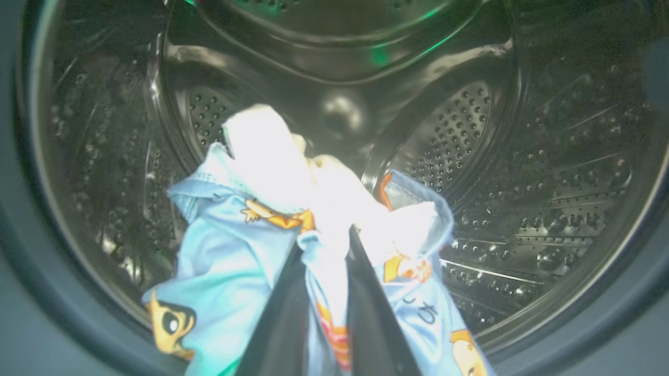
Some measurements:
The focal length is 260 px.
distance from camera to pixel 94,331 (centimeters)? 13.8cm
